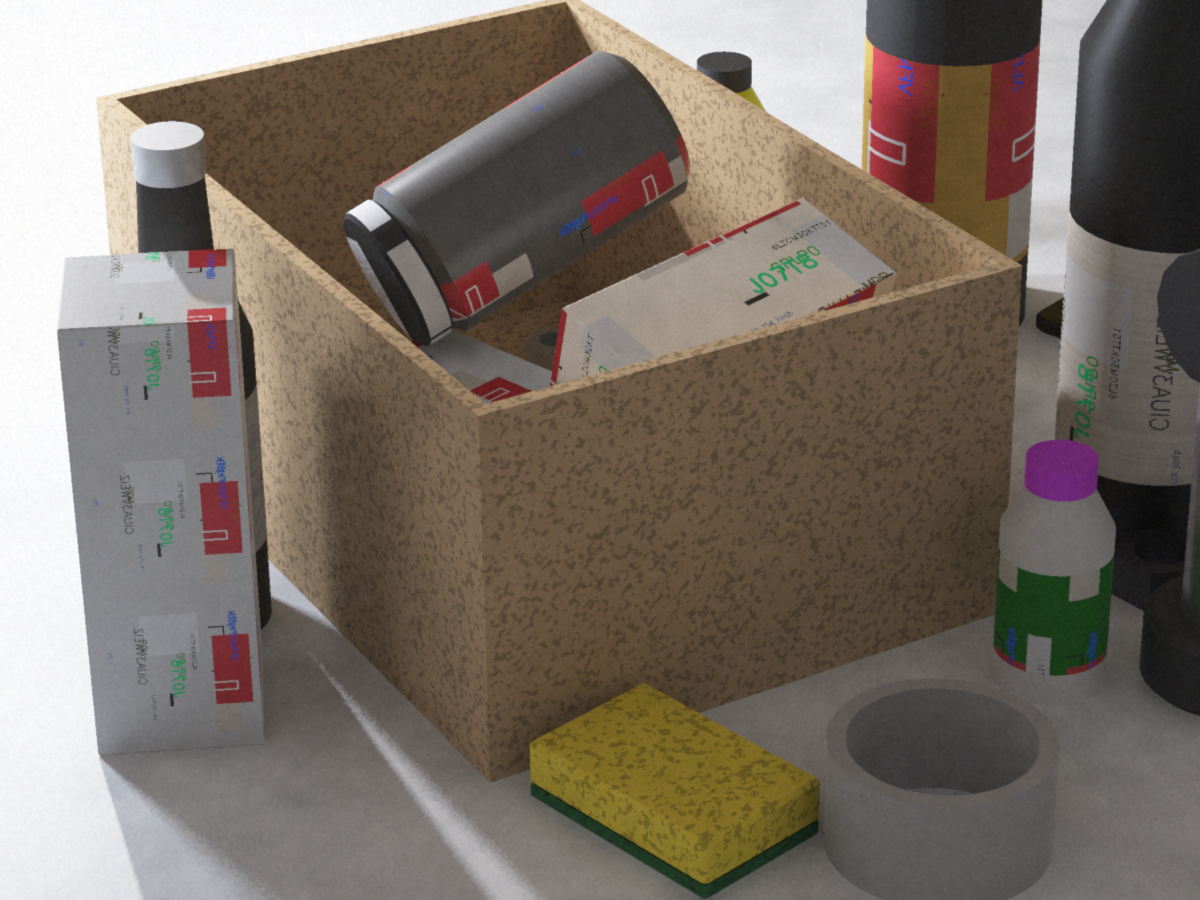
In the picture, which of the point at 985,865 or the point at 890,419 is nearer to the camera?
the point at 985,865

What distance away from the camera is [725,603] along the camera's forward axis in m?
1.379

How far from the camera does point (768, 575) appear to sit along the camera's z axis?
4.544 feet

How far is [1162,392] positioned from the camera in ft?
4.800

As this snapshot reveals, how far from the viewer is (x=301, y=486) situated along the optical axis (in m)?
1.455

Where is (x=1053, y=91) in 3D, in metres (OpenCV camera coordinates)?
(0.275, -0.218, 2.002)

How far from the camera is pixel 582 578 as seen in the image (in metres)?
1.333

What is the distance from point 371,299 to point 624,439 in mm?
395

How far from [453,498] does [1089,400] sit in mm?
329

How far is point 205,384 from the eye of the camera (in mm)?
1297

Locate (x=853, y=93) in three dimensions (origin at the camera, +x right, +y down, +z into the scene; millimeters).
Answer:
(154, -217, 2003)

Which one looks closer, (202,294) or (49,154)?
(202,294)

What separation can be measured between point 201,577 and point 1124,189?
0.431 metres

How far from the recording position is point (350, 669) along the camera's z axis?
4.694 feet

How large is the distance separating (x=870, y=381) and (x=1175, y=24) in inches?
7.95

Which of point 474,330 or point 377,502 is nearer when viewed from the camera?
point 377,502

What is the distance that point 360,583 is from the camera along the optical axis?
142.2 centimetres
